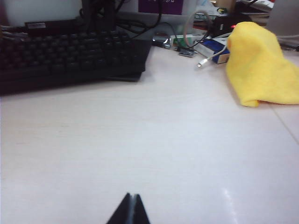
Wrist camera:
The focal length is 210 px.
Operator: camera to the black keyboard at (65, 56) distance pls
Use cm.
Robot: 38.1 centimeters
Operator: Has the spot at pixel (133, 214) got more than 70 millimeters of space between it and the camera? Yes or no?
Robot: Yes
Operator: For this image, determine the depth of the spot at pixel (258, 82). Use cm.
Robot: 35.7 centimeters
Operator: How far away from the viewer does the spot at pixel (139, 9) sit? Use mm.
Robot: 530 millimeters
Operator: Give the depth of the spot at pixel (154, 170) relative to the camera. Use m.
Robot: 0.250 meters
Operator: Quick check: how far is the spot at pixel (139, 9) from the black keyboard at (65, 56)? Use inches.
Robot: 9.7 inches
